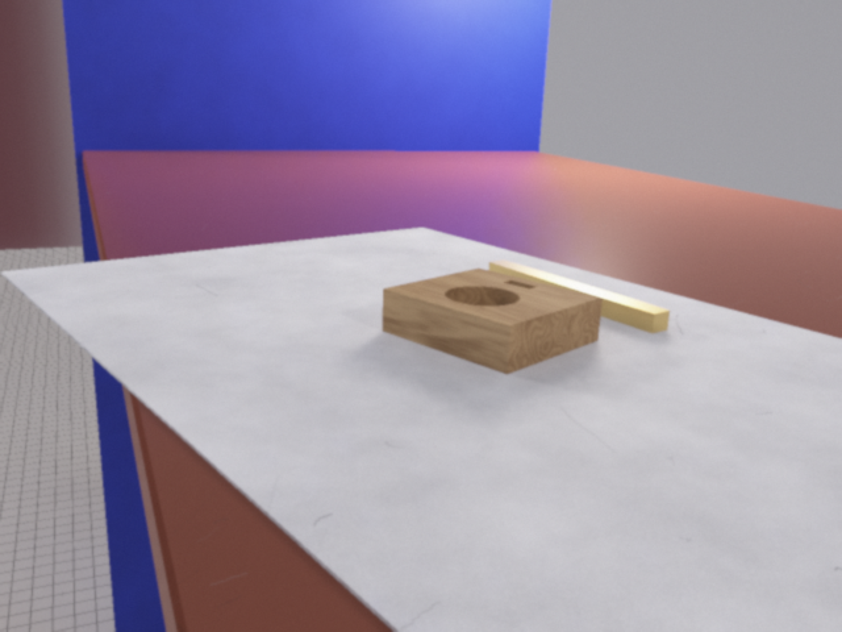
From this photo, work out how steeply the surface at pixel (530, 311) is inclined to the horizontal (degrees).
1 deg

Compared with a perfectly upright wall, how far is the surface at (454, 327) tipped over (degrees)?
0 deg

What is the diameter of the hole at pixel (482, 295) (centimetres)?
3.6 centimeters

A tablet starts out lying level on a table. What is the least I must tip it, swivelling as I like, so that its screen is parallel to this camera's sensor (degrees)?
73 deg

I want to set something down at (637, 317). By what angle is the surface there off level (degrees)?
90 deg

